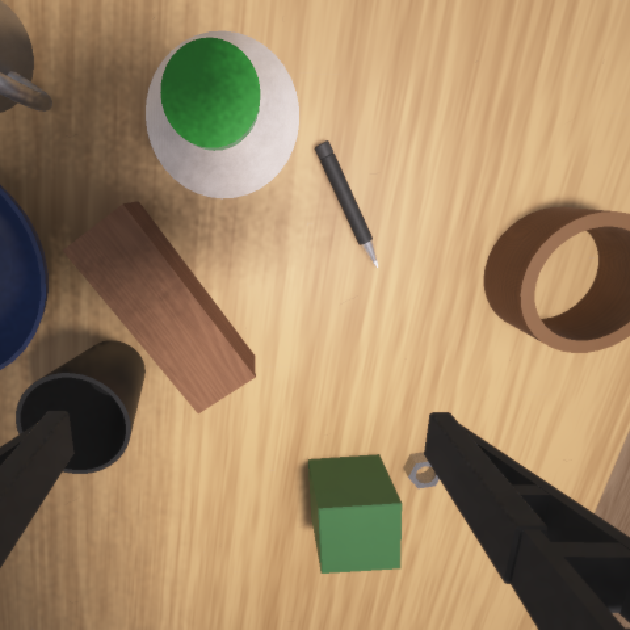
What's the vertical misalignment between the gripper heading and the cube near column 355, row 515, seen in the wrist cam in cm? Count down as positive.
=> +18.0
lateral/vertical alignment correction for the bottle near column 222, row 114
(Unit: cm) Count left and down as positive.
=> (+0.8, -7.5)
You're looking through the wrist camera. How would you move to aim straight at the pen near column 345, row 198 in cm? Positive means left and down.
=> (-6.7, -4.3)
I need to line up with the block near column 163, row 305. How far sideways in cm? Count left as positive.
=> +5.9
